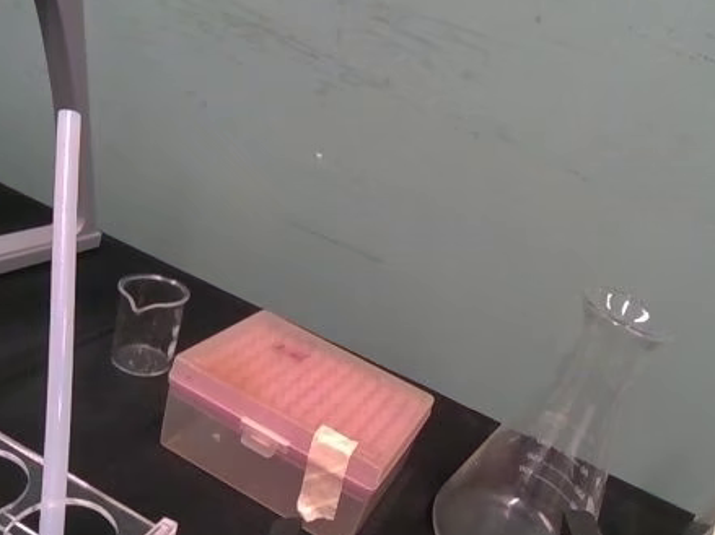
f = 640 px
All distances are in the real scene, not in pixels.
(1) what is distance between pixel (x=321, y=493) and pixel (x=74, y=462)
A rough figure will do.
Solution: roughly 12 cm
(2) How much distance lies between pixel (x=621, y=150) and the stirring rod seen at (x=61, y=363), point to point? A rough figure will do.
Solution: Around 56 cm, point to point.
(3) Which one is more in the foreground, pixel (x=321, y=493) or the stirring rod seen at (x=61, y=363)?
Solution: The closer one is the stirring rod seen at (x=61, y=363).
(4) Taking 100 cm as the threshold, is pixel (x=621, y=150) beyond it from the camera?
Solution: no
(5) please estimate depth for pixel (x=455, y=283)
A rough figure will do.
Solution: 71 cm.
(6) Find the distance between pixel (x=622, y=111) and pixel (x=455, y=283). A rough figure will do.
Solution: It comes to 24 cm.
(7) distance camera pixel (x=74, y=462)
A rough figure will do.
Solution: Roughly 31 cm from the viewpoint.
